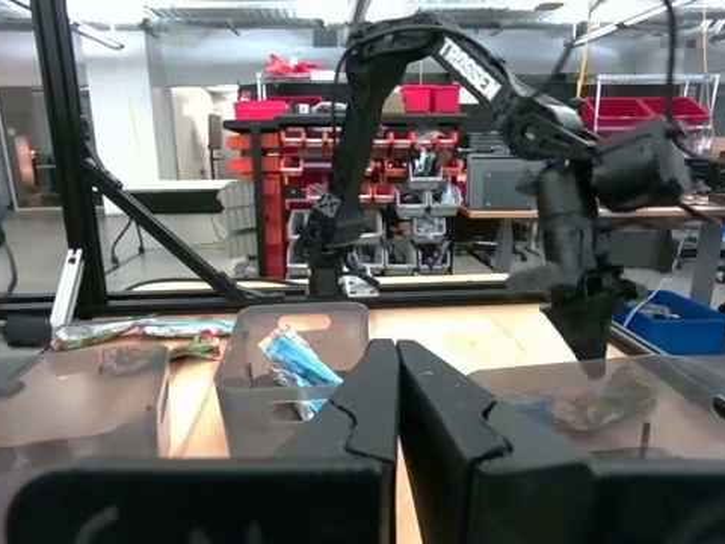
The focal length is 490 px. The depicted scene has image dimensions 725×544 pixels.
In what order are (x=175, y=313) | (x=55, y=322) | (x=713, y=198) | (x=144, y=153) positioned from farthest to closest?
(x=144, y=153), (x=713, y=198), (x=175, y=313), (x=55, y=322)

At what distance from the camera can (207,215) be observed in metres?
4.44

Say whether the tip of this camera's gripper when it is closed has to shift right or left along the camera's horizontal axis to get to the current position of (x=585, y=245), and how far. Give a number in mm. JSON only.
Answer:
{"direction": "right", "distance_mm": 204}

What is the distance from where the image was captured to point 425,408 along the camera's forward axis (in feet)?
0.25

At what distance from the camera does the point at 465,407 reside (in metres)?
0.07

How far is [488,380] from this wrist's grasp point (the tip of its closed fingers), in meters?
0.29

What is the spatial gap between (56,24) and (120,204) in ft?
0.82

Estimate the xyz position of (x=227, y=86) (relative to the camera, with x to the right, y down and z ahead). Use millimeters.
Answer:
(-1254, -1710, 4491)

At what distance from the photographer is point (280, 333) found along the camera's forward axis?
0.53 metres

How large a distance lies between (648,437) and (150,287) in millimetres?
738

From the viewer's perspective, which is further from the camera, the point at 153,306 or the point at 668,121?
the point at 153,306

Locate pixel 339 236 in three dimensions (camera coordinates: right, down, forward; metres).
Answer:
(-0.035, -0.052, 0.718)

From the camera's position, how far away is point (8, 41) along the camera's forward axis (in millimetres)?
4110

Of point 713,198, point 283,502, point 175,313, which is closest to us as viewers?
point 283,502

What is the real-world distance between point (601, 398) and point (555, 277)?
0.346 feet

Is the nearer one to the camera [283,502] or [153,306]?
[283,502]

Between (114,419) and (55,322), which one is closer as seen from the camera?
(114,419)

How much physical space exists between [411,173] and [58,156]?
1.83 m

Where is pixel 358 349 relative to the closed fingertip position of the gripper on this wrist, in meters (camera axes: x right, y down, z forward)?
(-0.012, 0.066, 0.429)

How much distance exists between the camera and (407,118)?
89.78 inches

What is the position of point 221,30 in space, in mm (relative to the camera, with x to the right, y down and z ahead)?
(-1284, -2184, 4394)

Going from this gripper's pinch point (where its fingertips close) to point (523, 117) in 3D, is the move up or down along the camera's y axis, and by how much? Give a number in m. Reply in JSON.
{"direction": "up", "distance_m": 0.172}

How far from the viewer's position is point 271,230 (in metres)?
2.61

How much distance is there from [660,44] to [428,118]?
12.111ft

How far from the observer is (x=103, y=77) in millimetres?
4393

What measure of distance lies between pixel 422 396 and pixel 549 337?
24.57 inches

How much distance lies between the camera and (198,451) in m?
0.42
